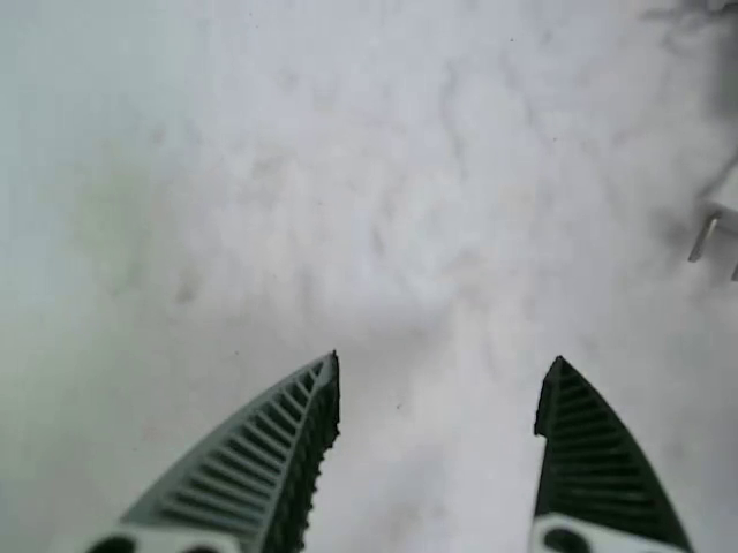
how far is the surface at x=271, y=21 from the surface at x=171, y=400 in real life
Give it in centimeters.
Answer: ~14.0 centimetres
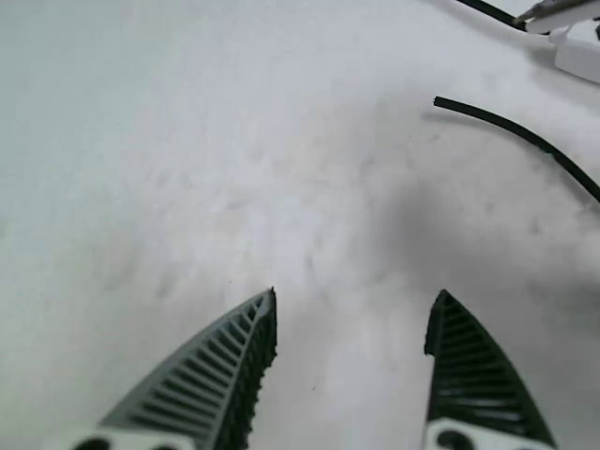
how far is the surface at x=385, y=101 from the surface at x=490, y=94 in real life
Give it in centimeters.
Answer: ~5.3 centimetres
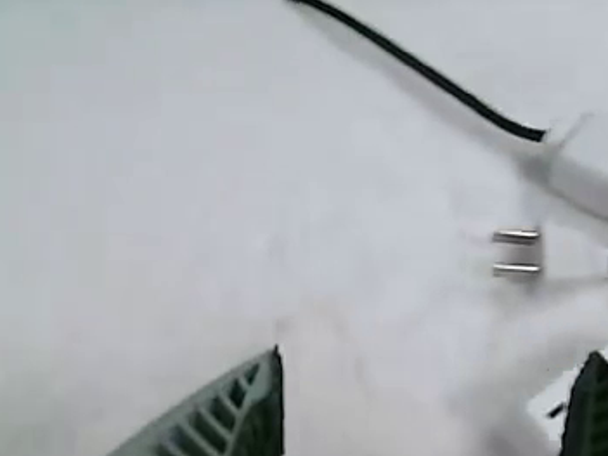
how far is the surface at x=191, y=84 from the surface at x=203, y=127 in real life
Give it in centimeters.
Answer: ~2.4 centimetres
